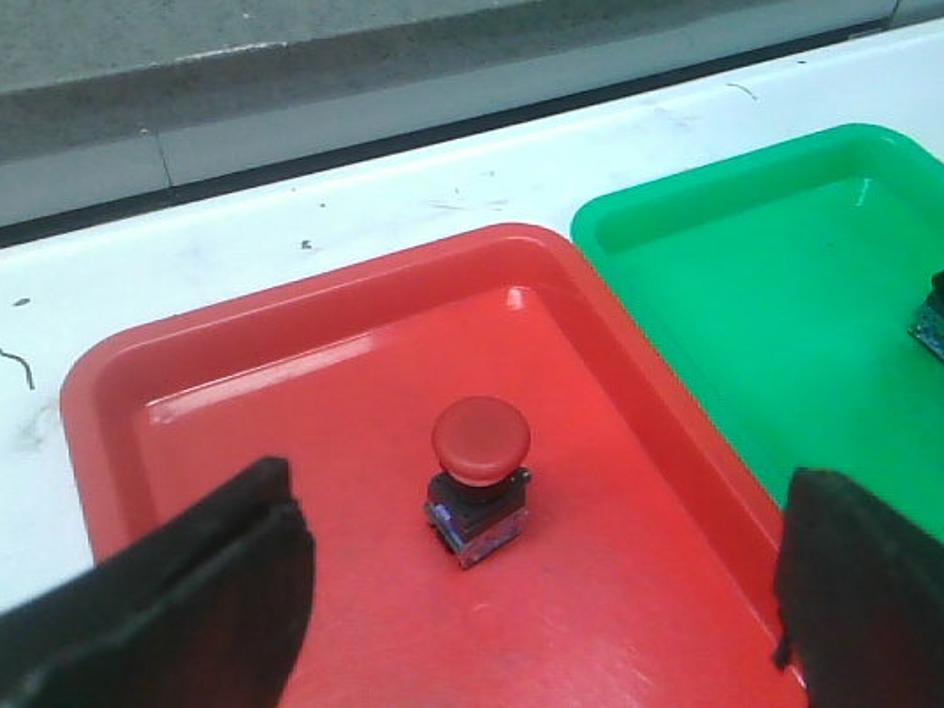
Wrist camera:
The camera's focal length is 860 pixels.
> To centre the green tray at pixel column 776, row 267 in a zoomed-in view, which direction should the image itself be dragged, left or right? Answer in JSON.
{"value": "left"}
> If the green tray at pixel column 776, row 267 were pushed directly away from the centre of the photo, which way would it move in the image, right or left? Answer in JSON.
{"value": "right"}
